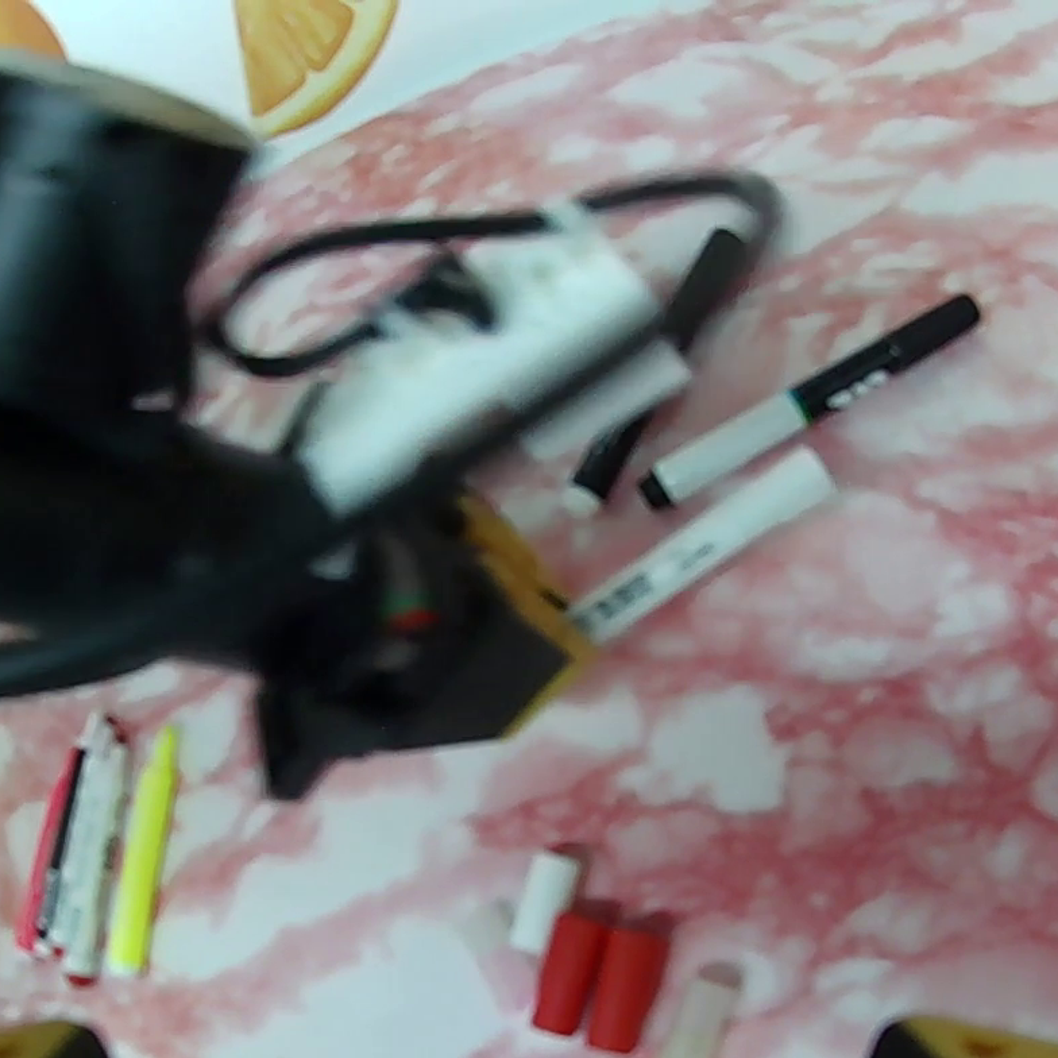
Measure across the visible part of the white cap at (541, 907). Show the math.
True size: about 3.4 cm
Opposite edges: (525, 953), (561, 853)
Apparent size = sqrt((561 - 525)^2 + (953 - 853)^2) = 106 px
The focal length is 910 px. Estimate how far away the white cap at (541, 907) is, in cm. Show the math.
Depth = focal length * true size / apparent size = 910 * 3.4 / 106 = 29.2 cm
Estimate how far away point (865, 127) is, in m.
0.34
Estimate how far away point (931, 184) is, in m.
0.31
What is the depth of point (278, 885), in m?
0.35
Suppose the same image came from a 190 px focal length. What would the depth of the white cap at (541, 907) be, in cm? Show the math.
Depth = focal length * true size / apparent size = 190 * 3.4 / 106 = 6.1 cm
